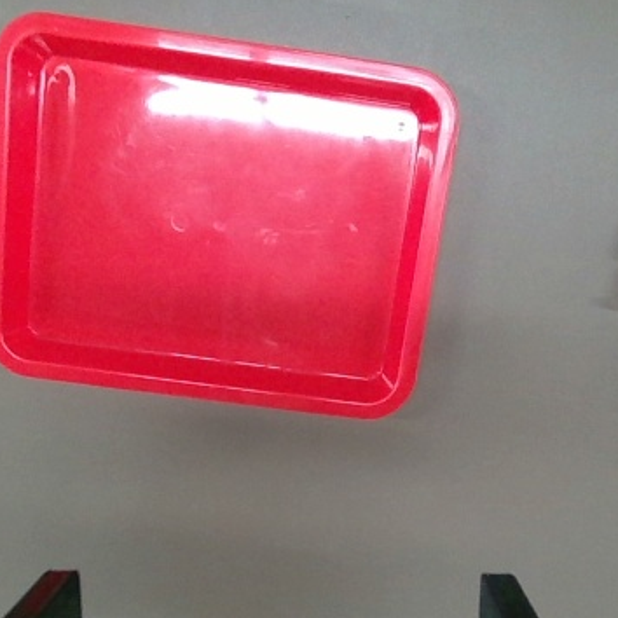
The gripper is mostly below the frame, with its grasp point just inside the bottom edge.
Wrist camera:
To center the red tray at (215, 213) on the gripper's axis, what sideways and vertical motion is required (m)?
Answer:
0.07m to the left and 0.12m up.
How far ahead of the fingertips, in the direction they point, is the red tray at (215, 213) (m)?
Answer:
I'd say 0.37m.
